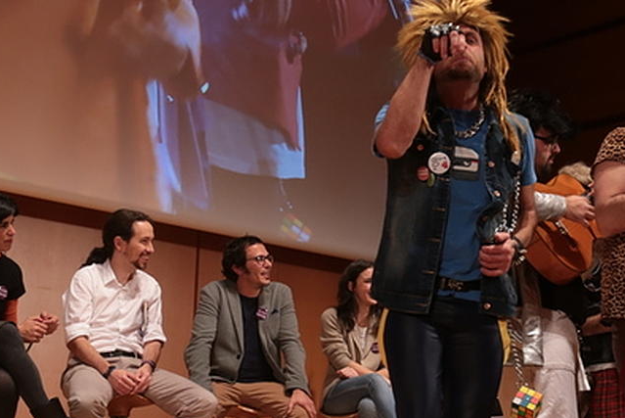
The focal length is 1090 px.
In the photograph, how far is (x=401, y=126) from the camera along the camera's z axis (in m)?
2.47

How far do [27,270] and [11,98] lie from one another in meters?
0.97

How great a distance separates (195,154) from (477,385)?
11.8 feet

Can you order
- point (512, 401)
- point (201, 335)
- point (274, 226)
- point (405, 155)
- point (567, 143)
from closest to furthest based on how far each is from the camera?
point (405, 155), point (512, 401), point (201, 335), point (274, 226), point (567, 143)

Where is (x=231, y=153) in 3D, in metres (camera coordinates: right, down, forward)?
(-0.44, -0.30, 5.97)

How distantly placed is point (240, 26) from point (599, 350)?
9.58ft

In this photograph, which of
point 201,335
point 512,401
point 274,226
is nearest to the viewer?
point 512,401

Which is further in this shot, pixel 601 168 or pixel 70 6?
pixel 70 6

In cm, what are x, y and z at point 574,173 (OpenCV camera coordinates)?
(94, -13, 383)

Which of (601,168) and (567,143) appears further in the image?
(567,143)

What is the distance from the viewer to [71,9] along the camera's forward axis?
5363 millimetres

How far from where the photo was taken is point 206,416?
15.6ft

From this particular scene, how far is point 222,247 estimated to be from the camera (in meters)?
6.45

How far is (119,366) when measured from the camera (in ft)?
15.1

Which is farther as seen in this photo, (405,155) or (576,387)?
(576,387)

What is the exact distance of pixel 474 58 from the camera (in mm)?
2591

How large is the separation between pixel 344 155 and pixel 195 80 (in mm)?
1156

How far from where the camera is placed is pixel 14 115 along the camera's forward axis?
517cm

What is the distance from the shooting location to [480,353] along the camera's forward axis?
245cm

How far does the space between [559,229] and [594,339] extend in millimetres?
963

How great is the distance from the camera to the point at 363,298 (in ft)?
19.0

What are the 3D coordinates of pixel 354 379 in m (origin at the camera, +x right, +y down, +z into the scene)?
(0.20, 0.82, 5.20)

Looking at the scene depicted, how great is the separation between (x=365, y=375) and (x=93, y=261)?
4.55 ft
